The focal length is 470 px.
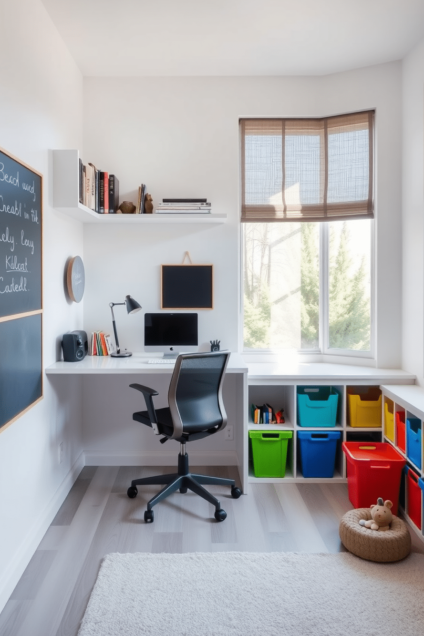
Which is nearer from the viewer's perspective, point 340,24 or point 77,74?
point 340,24

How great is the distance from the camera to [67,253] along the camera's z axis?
308 cm

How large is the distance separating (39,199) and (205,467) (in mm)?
2214

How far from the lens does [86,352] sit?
3.24 m

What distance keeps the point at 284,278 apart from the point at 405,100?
1491 millimetres

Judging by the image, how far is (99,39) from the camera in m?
2.93

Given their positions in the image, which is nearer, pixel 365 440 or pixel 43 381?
pixel 43 381

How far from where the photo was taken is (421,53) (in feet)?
9.83

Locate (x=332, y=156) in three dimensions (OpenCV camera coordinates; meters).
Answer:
(0.91, -1.22, 3.53)

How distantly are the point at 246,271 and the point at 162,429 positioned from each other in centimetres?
144

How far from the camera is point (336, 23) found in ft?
9.07

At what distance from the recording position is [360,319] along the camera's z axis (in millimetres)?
3529

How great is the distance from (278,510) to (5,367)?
70.6 inches

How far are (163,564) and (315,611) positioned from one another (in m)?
0.73

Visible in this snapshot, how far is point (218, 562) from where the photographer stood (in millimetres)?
2287

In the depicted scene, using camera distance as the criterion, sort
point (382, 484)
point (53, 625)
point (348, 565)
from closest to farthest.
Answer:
1. point (53, 625)
2. point (348, 565)
3. point (382, 484)

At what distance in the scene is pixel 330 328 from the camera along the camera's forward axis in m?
3.62

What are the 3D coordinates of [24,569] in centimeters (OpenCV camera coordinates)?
(-89, 119, 223)

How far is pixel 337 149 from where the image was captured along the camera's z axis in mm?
3518

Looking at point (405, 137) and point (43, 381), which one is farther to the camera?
point (405, 137)

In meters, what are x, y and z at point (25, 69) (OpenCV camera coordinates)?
(-0.92, -1.22, 2.29)

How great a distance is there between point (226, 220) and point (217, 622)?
2551mm

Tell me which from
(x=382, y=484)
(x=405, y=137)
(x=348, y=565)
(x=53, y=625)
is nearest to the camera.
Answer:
(x=53, y=625)
